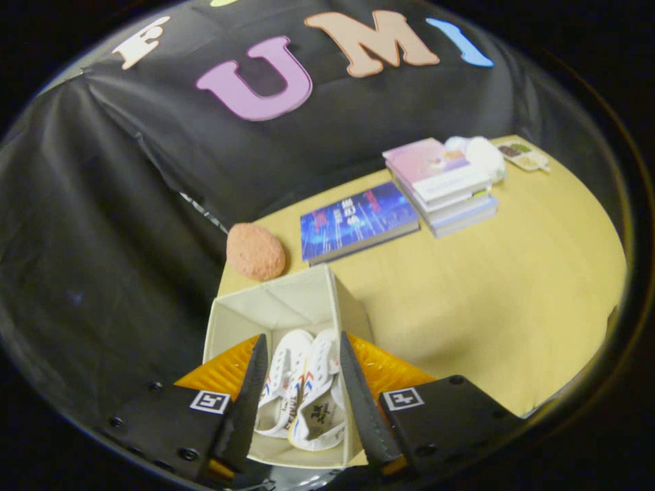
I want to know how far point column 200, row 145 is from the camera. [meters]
Depth: 0.592 metres.

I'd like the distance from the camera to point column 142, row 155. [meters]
It's roughly 0.525 metres from the lens.

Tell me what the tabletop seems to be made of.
Light-colored wood

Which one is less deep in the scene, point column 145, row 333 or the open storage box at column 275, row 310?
The open storage box at column 275, row 310.

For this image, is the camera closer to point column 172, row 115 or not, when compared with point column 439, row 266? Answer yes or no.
No.

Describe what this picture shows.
A gripper with orange fingers reaches toward an open beige box holding a pair of white shoes, beside a table with books and other items, with colorful letters on a black cloth behind.

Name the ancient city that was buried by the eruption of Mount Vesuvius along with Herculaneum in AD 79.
Pompeii

